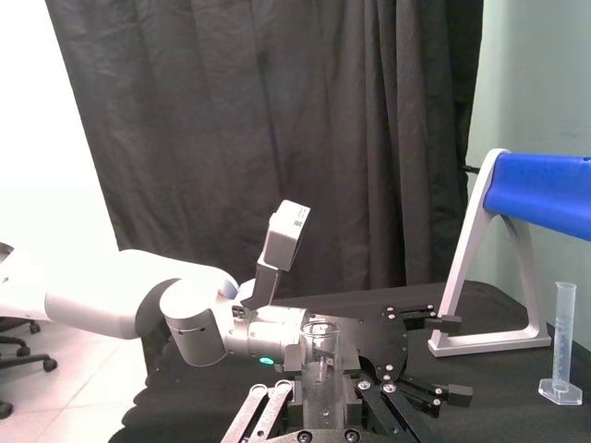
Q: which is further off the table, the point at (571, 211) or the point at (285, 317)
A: The point at (571, 211)
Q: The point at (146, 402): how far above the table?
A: 0.0 centimeters
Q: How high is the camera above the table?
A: 31.3 centimeters
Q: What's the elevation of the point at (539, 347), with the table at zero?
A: 0.0 centimeters
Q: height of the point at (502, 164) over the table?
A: 25.7 centimeters
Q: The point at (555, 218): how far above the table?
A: 21.6 centimeters
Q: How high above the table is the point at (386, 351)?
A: 12.0 centimeters
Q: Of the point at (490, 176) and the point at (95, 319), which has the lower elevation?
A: The point at (95, 319)
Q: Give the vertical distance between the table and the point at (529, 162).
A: 26.2 centimeters
